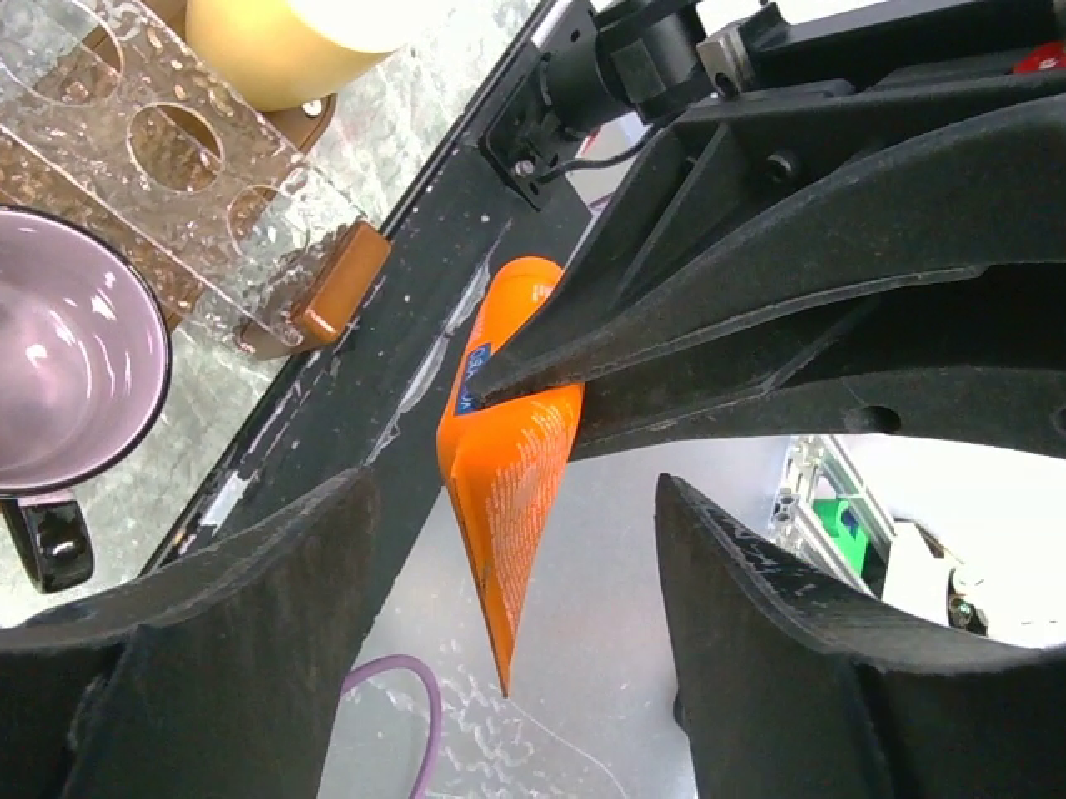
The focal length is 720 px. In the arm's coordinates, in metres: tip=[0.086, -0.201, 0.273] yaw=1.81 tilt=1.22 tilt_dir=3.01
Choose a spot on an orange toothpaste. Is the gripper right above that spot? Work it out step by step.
Orange toothpaste: pixel (507, 441)
Going straight down, the gripper lands at: (130, 505)
Gap right in the picture ≈ -0.019 m, after correcting for the viewing angle (in raw pixels, the point is right of the landing spot)
Gap up in the picture ≈ 0.007 m
Picture right, in the arm's axes = (cos(yaw), sin(yaw)) = (cos(1.81), sin(1.81)) = (-0.237, 0.972)
Picture up, in the arm's axes = (-sin(yaw), cos(yaw)) = (-0.972, -0.237)
Move = gap right × picture right + gap up × picture up = -0.019 × (-0.237, 0.972) + 0.007 × (-0.972, -0.237) = (-0.002, -0.020) m
New position = tip + move = (0.086, -0.201) + (-0.002, -0.020) = (0.084, -0.221) m
Distance to move = √((-0.002)² + (-0.020)²) = 0.02010 m
Lined up (within 0.02 m)? 0.02010 ≥ 0.02, so no
